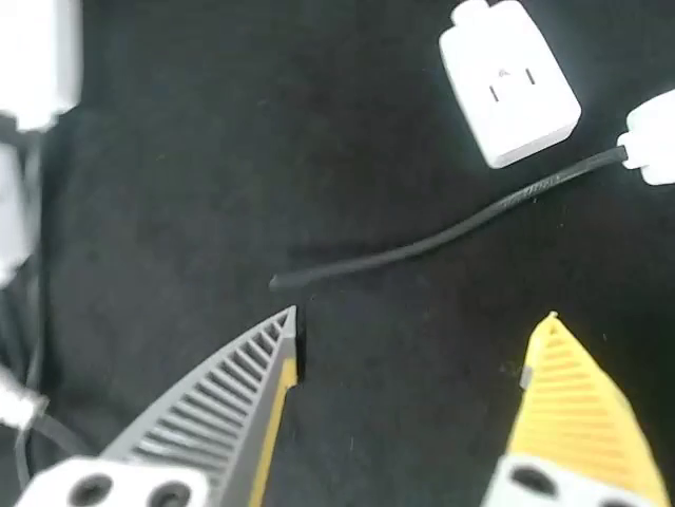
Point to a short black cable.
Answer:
[443, 238]

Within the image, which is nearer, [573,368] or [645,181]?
[573,368]

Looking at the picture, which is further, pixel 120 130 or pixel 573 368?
pixel 120 130

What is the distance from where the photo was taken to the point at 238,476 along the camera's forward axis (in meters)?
0.082

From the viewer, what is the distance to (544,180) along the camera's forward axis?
177mm

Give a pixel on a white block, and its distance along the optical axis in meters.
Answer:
(656, 136), 0.158 meters

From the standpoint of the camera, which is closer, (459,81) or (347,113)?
(459,81)

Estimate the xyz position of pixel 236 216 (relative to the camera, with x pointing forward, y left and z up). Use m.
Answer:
(0.198, 0.037, 0.013)

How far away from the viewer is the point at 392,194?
187 mm

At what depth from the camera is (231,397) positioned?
0.313ft

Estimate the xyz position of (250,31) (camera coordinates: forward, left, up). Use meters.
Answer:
(0.197, 0.031, 0.088)

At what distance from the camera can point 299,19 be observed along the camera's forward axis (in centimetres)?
19.4

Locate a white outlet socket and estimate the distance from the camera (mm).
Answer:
[508,83], 162 mm

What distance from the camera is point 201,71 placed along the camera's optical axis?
20.0 cm

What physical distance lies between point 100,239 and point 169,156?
4.7 centimetres

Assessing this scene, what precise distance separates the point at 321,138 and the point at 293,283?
59 millimetres

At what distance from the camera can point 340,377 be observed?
19.1 cm

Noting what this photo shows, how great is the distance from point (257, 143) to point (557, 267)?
12.5cm

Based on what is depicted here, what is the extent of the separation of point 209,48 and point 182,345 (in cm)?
12.4

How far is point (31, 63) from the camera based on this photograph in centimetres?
19.1
